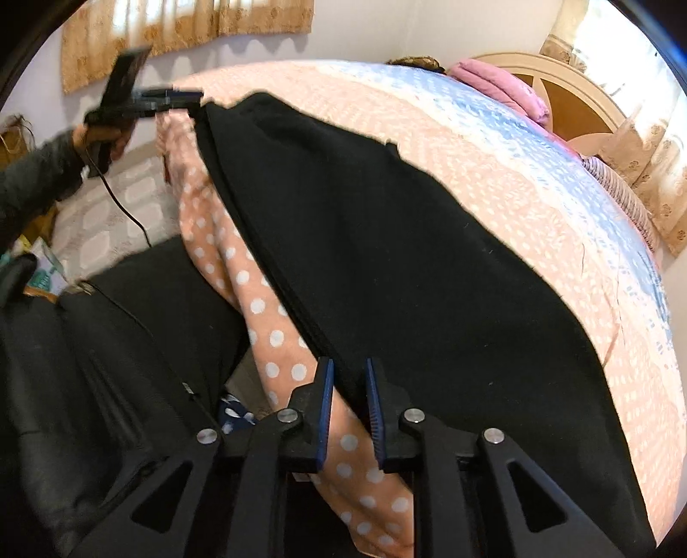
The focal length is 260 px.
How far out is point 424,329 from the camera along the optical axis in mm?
142

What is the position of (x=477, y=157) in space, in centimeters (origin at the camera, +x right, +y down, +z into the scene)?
(22.4, -23.3, 36.3)

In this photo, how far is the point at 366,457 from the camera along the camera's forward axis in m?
0.109

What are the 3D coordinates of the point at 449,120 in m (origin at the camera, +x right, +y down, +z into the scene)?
(0.238, -0.400, 0.472)

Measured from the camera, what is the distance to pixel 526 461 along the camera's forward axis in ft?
0.151

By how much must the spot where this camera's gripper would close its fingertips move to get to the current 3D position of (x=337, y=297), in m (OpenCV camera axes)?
(-0.005, -0.035, 0.012)

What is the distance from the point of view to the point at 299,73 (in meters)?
0.570

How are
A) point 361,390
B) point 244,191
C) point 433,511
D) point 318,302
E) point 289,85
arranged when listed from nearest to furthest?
point 433,511
point 361,390
point 318,302
point 244,191
point 289,85

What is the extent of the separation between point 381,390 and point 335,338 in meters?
0.047

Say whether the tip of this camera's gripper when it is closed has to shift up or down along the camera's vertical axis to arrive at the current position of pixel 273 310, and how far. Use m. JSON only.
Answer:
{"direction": "up", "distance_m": 0.028}

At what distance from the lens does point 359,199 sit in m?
0.185

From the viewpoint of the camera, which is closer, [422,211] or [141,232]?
[422,211]

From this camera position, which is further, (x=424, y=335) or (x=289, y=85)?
(x=289, y=85)

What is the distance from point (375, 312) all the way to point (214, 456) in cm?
10.8

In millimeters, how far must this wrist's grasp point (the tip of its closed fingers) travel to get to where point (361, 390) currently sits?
17

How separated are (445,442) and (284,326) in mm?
98

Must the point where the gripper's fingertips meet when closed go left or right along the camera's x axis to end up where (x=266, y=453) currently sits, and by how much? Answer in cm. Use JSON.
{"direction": "left", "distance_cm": 2.1}

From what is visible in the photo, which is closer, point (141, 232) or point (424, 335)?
point (424, 335)

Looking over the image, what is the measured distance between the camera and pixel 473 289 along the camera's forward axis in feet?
0.515

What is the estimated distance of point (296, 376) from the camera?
0.400 feet

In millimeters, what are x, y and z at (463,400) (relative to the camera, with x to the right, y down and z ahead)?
(63, 56, 122)

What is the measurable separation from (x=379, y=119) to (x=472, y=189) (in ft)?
0.756

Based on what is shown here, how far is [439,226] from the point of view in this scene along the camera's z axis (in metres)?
0.188

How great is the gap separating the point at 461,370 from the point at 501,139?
65.0 cm

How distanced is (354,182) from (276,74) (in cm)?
69.6

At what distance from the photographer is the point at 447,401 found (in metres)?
0.122

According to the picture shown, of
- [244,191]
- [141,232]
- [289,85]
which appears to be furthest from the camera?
[141,232]
